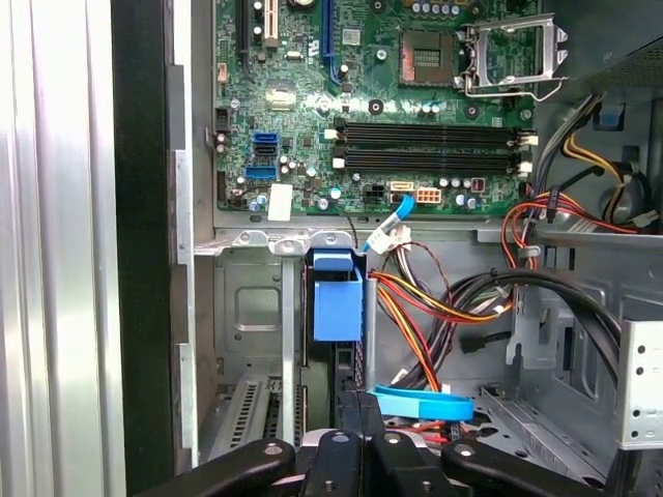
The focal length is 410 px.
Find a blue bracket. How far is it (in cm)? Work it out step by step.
Location: (337, 299)
Opposite edges: (338, 251), (338, 341)
Size in pixels = 341 - 251 = 90 px
Real size ≈ 3.9 cm
Depth = focal length × real size / size in pixels = 410 × 3.9 / 90 = 17.8 cm
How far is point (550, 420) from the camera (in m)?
0.298
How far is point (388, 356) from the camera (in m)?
0.340
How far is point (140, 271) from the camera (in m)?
0.154
